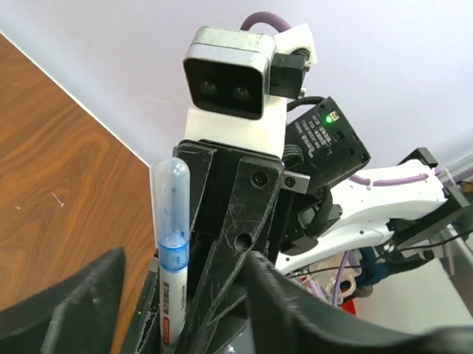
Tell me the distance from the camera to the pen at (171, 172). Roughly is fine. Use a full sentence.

From the viewpoint of this photo, the pen at (171, 172) is 12 cm away.

